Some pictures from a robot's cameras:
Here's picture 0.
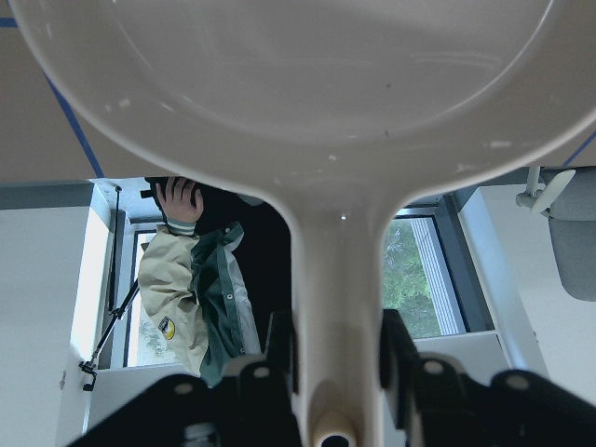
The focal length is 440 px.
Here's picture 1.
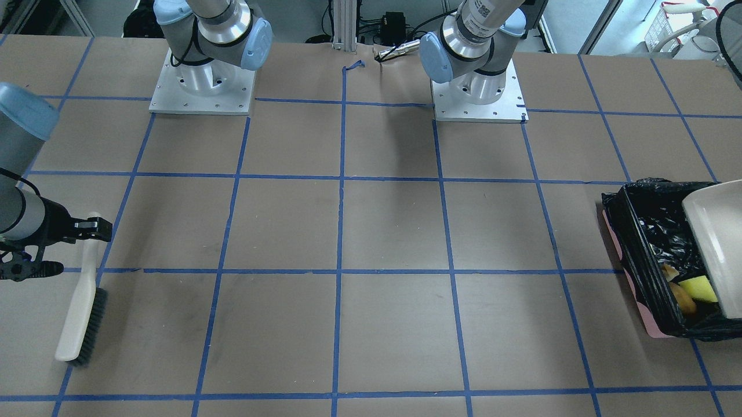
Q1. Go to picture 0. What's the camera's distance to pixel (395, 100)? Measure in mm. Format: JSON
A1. {"value_mm": 189}

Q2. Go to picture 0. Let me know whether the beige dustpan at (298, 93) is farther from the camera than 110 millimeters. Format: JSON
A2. {"value": true}

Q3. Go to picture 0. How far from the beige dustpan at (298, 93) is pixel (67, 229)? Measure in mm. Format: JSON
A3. {"value_mm": 1788}

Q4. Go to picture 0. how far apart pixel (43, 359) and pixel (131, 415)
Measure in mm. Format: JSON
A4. {"value_mm": 1709}

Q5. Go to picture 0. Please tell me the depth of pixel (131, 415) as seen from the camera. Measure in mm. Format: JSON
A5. {"value_mm": 91}

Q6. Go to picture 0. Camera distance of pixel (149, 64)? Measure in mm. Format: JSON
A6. {"value_mm": 177}

